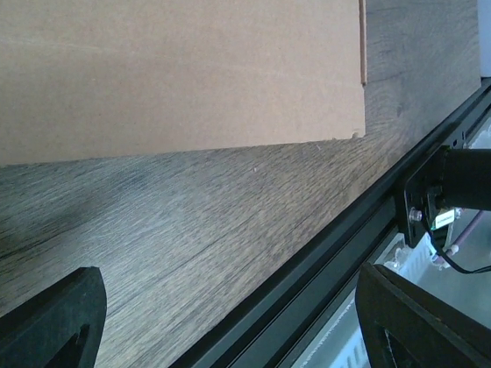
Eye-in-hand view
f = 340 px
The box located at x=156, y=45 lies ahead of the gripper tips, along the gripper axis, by 1.8 in.
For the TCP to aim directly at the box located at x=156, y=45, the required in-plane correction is 1.0 in left and 2.3 in up.
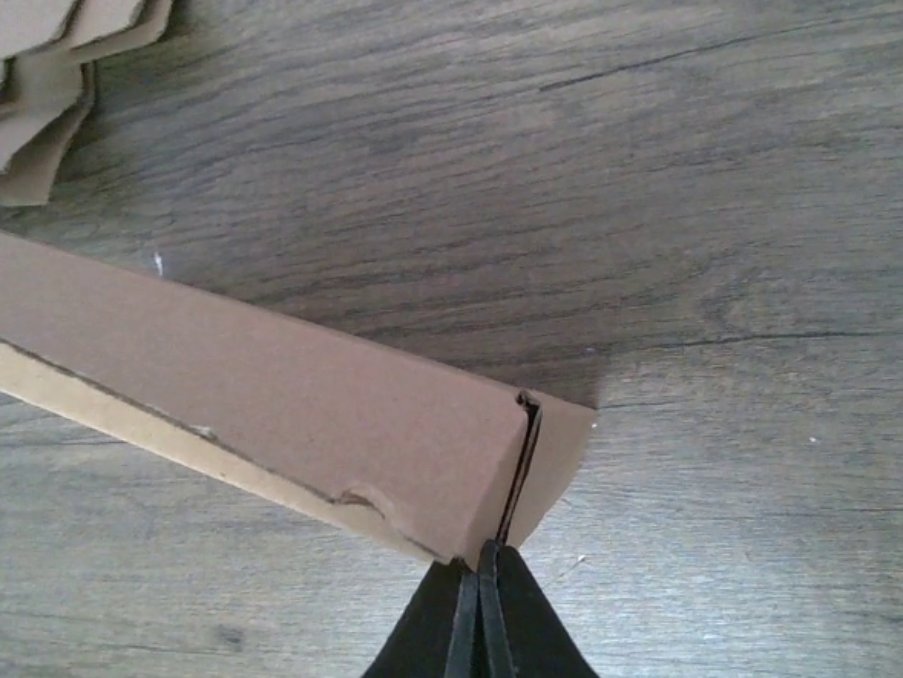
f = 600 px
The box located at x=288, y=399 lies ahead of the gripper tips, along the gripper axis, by 0.7 in.
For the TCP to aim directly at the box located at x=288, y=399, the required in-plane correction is 1.3 in left and 0.9 in up.
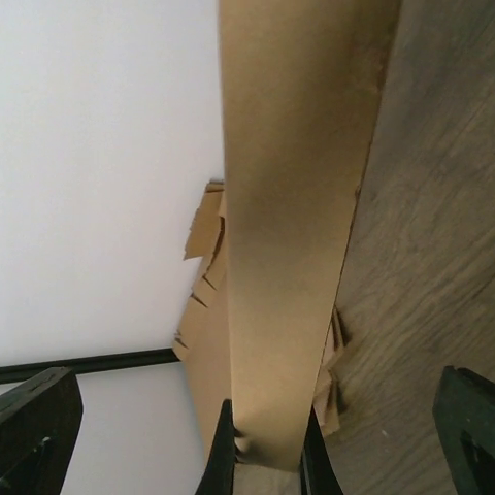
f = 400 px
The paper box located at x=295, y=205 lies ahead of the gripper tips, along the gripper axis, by 0.7 in.
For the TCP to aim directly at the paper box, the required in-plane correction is 0.3 in right and 1.6 in up.
